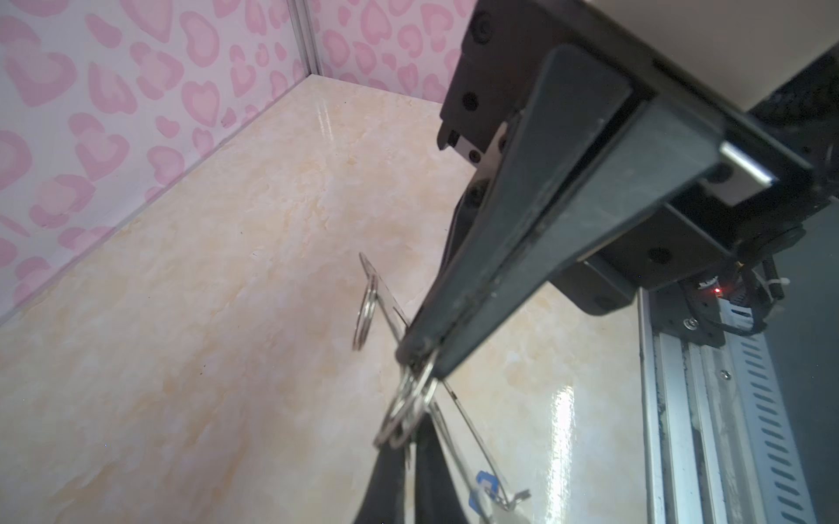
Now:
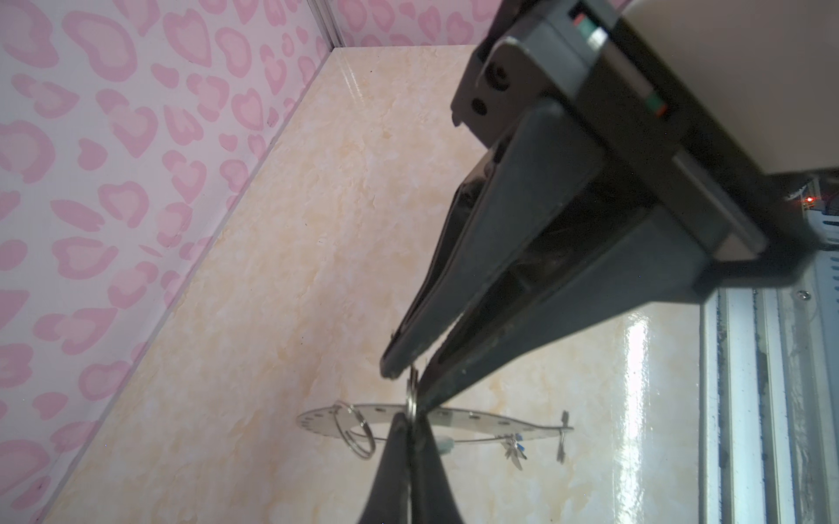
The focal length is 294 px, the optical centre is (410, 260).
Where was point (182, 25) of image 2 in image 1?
out of view
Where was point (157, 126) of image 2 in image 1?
[74, 81]
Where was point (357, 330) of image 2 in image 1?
[279, 364]
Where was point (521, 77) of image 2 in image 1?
moved
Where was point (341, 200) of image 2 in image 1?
[290, 214]
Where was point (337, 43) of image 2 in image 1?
[315, 71]
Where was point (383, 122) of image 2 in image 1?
[350, 149]
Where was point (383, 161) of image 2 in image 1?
[343, 185]
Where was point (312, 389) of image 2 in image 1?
[201, 437]
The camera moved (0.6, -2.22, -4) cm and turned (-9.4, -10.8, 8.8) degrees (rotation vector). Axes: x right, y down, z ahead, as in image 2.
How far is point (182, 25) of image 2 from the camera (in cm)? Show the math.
Same point in image 1: out of view, so can't triangulate
Depth by eye: about 45.9 cm
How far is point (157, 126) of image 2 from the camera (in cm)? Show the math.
Same point in image 1: (74, 81)
Lens distortion: small, but non-square pixels can throw off triangulation
Depth by eye: about 45.7 cm
